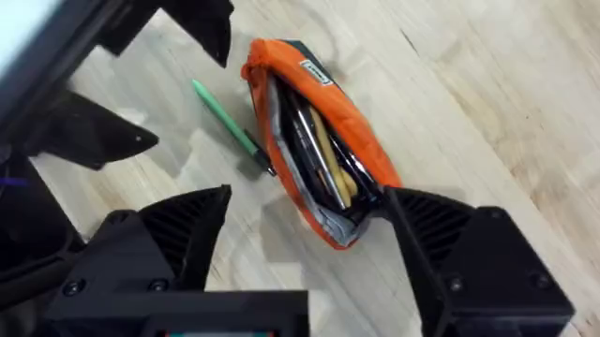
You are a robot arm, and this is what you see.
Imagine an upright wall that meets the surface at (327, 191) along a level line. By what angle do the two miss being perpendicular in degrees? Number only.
22
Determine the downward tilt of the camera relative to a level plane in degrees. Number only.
85
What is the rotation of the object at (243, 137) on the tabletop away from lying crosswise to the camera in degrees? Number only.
47
